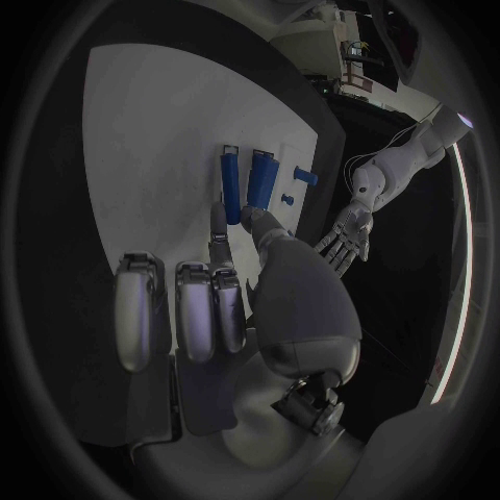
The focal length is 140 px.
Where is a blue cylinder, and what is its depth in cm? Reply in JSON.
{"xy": [265, 169], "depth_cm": 13.9}
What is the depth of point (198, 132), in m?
0.105
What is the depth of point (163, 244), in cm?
12.2
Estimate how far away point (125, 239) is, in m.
0.092
